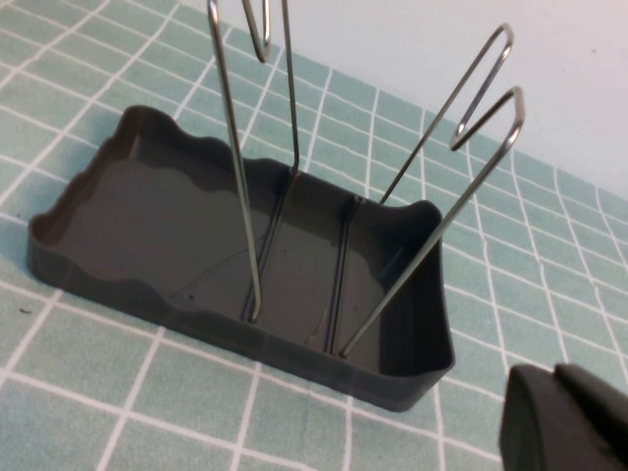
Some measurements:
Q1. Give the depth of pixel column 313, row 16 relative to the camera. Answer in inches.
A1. ~20.9 inches

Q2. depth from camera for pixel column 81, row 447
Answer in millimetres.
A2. ~228 millimetres

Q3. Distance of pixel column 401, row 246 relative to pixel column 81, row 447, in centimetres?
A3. ~23.3 centimetres

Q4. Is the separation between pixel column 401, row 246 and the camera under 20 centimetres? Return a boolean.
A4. false

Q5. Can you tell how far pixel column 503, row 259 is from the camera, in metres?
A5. ~0.445 metres

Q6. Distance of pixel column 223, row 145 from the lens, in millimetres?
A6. ~374 millimetres

